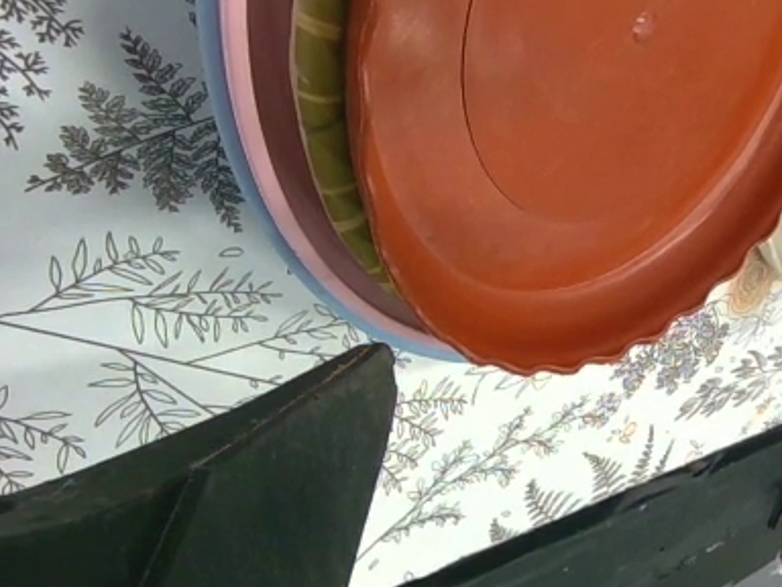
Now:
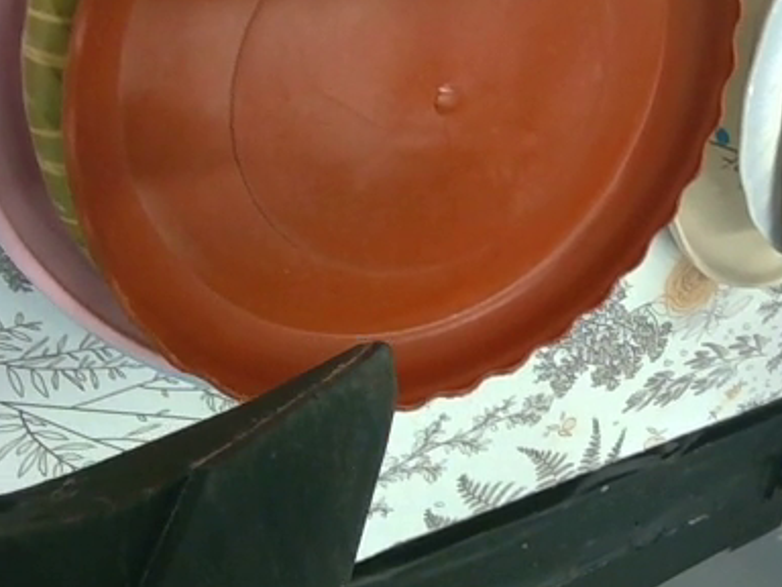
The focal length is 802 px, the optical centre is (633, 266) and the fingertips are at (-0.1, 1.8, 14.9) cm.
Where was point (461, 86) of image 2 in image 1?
[653, 18]
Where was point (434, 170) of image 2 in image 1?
[615, 107]
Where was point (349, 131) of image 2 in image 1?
[557, 50]
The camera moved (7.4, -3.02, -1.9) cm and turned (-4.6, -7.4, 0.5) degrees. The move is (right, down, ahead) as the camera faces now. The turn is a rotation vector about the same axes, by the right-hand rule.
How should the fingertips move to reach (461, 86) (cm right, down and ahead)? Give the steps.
In image 1: (653, 18)
Lens distortion: small
Corrected for the turn = (653, 18) rotated by (4.6, 7.4, -0.5) degrees = (757, -59)
Parallax in x = 757 - 461 = 296 px
Pixels from centre = 757 - 633 = 124 px
Depth = (focal length × move right - pixels from centre × move ahead) / parallax = (802 × 7.4 - 124 × (-1.9)) / 296 = (5934.8 - (-235.6)) / 296 = 6170.4 / 296 = 20.8 cm
Right of the camera = (x - centre x) × depth / focal length = (461 - 633) × 20.8 / 802 = -4.5 cm
Down from the camera = (y - centre y) × depth / focal length = (86 - 266) × 20.8 / 802 = -4.7 cm
Offset = (right, down, depth) - fingertips = (-4.5, -4.7, 20.8) - (-0.1, 1.8, 14.9) = (-4.4, -6.5, 5.9) cm
Between the fingers? no
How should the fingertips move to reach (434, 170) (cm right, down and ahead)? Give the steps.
In image 1: (615, 107)
Lens distortion: small
Corrected for the turn = (615, 107) rotated by (4.6, 7.4, -0.5) degrees = (718, 37)
Parallax in x = 718 - 434 = 284 px
Pixels from centre = 718 - 633 = 85 px
Depth = (focal length × move right - pixels from centre × move ahead) / parallax = (802 × 7.4 - 85 × (-1.9)) / 284 = (5934.8 - (-161.5)) / 284 = 6096.3 / 284 = 21.5 cm
Right of the camera = (x - centre x) × depth / focal length = (434 - 633) × 21.5 / 802 = -5.3 cm
Down from the camera = (y - centre y) × depth / focal length = (170 - 266) × 21.5 / 802 = -2.6 cm
Offset = (right, down, depth) - fingertips = (-5.3, -2.6, 21.5) - (-0.1, 1.8, 14.9) = (-5.2, -4.4, 6.6) cm
Between the fingers? no
